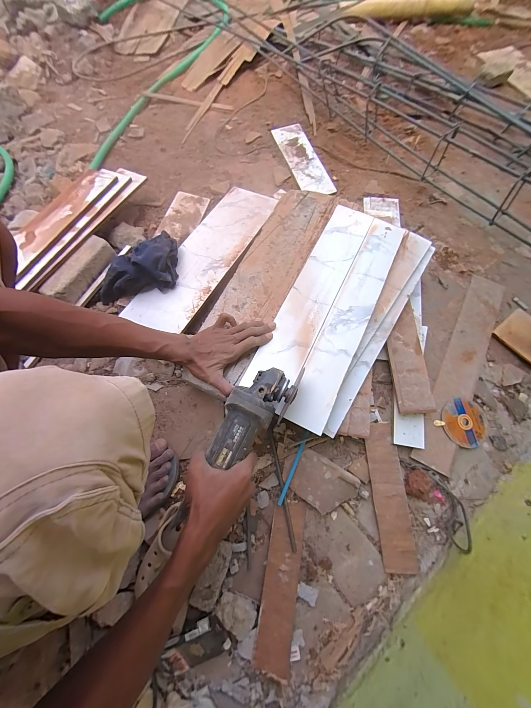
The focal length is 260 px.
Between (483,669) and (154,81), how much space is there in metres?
1.640

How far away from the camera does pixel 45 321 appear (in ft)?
0.965

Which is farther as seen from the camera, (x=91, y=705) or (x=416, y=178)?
(x=416, y=178)

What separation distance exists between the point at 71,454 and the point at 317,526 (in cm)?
48.7

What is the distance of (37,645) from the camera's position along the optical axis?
15.56 inches

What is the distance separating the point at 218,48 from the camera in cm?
83.4

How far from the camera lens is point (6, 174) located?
0.768m

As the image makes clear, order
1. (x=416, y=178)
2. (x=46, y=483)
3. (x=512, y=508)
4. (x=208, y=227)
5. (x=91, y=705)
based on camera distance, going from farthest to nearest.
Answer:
1. (x=416, y=178)
2. (x=208, y=227)
3. (x=512, y=508)
4. (x=91, y=705)
5. (x=46, y=483)

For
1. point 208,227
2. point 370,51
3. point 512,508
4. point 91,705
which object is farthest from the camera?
point 370,51

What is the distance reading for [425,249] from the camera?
57.6cm

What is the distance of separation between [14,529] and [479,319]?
2.680ft

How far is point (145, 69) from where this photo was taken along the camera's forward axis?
927mm

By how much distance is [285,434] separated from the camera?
540 mm

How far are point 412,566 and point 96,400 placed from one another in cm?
59.0

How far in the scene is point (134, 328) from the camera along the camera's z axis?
1.267 ft

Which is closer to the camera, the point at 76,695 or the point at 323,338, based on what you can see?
the point at 76,695

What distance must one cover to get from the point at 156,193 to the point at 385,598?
1.078 m

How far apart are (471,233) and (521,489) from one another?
2.052ft

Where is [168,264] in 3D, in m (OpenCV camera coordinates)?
(-0.224, -0.206, 0.592)

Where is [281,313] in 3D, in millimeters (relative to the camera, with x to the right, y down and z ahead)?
(33, -82, 512)

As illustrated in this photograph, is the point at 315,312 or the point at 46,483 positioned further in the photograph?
the point at 315,312

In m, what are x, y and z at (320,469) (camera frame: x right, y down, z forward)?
(0.109, 0.228, 0.506)

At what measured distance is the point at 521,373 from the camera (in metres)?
0.576
